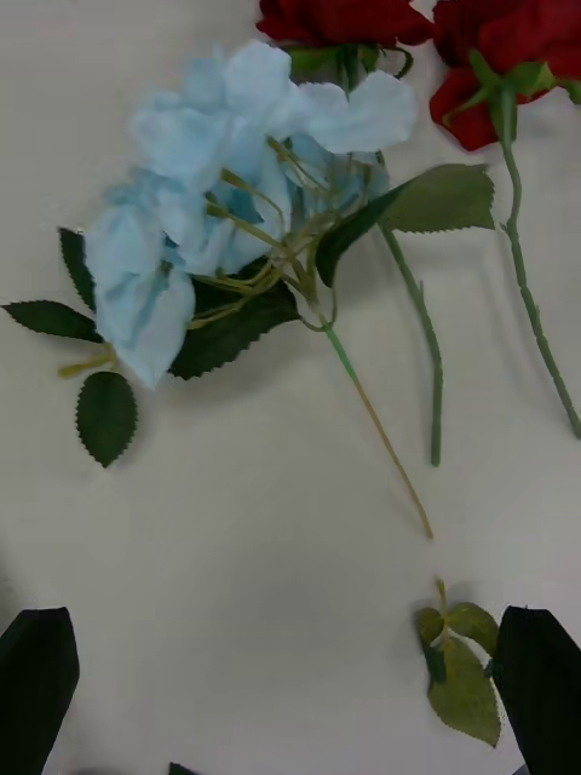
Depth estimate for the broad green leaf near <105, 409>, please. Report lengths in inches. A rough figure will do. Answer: 9 in
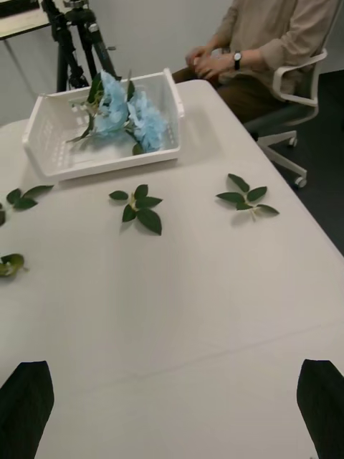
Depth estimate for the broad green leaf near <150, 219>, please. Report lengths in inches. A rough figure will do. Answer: 23 in
